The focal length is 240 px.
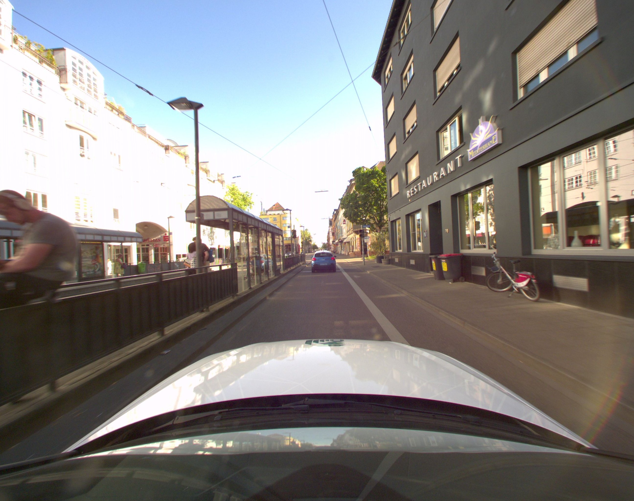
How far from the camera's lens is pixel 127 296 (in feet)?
9.89

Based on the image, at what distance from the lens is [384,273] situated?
1322cm

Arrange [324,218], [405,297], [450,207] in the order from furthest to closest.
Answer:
1. [324,218]
2. [450,207]
3. [405,297]

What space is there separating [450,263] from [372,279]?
3.62 m

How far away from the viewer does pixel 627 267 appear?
13.5 ft

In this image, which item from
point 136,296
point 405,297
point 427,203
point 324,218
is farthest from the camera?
point 324,218

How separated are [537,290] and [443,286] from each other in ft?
9.55

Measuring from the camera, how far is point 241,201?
47.4 metres

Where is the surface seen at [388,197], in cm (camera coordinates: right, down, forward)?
(525, -396, 1855)

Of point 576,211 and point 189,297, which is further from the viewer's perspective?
point 576,211

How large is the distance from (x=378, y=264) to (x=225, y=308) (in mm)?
15000

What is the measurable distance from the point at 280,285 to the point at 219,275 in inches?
176

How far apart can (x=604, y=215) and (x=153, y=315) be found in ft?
27.3

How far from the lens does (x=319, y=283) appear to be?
10.8 meters

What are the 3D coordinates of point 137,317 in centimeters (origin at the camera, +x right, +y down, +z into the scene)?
(-247, 90, 318)

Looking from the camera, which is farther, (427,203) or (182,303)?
(427,203)

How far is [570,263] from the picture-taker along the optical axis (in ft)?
16.8

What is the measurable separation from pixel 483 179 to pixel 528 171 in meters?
1.36

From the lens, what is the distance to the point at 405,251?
1532cm

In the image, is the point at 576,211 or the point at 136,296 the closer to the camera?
the point at 136,296

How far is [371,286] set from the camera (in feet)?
31.2

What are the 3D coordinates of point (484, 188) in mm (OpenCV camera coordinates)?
(5517, -2028, 8031)

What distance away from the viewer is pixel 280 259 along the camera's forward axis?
43.6 feet
